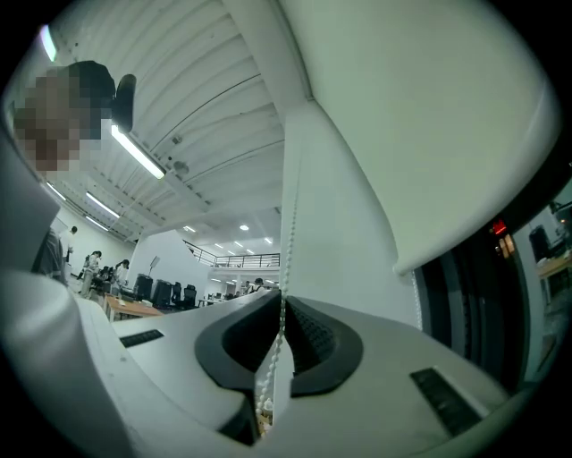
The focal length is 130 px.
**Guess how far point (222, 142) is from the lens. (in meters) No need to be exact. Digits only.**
1.28

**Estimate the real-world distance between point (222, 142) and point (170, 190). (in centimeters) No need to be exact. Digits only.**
146

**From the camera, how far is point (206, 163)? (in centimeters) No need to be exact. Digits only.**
150

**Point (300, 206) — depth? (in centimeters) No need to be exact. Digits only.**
31

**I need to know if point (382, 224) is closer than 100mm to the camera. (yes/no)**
No

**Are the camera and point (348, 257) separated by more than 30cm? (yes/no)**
No

